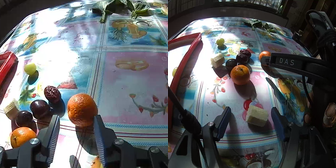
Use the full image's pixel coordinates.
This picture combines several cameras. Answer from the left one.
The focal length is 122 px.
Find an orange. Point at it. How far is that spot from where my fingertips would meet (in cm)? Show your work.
Where the fingertips would meet: at (76, 121), depth ≈ 12.9 cm
Orange: at (82, 109), depth ≈ 12.0 cm
Ahead = object depth - fingertip depth = 12.0 - 12.9 = -0.9 cm
Right of the fingertips ≈ 0.5 cm
Down from the fingertips ≈ -1.5 cm
Total distance = √(ahead² + right² + down²) = √((-0.9)² + 0.5² + (-1.5)²) = 1.8 cm
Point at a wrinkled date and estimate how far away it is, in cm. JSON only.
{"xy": [52, 93], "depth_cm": 16.3}
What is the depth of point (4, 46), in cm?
42.1
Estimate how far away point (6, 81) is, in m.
0.254
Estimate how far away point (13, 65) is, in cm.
28.7
